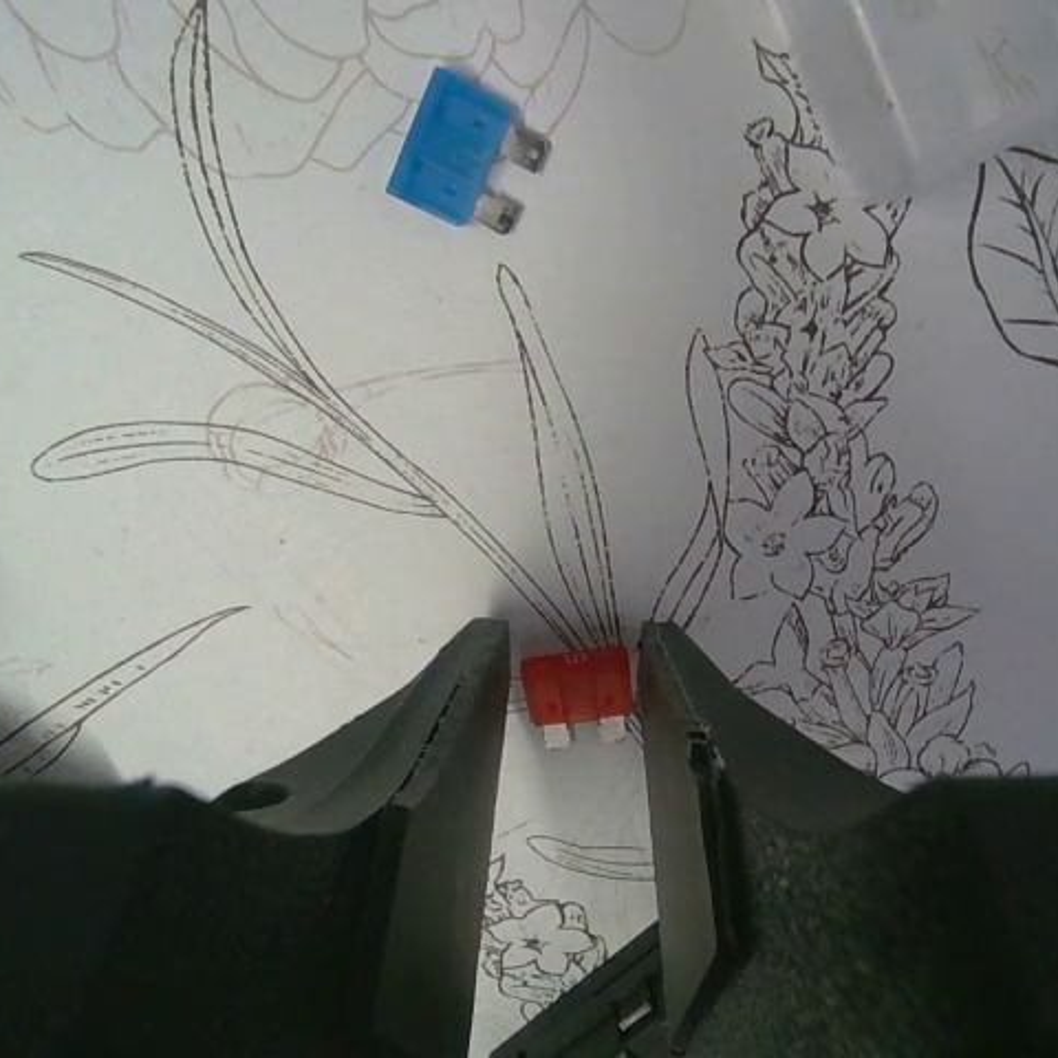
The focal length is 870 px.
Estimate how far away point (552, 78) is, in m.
0.126
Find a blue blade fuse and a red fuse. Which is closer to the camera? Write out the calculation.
Blue blade fuse: at (463, 131), depth ≈ 12.6 cm
Red fuse: at (571, 688), depth ≈ 15.3 cm
Comparison: 12.6 < 15.3
Answer: blue blade fuse
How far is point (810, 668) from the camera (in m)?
0.157
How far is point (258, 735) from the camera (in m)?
0.157
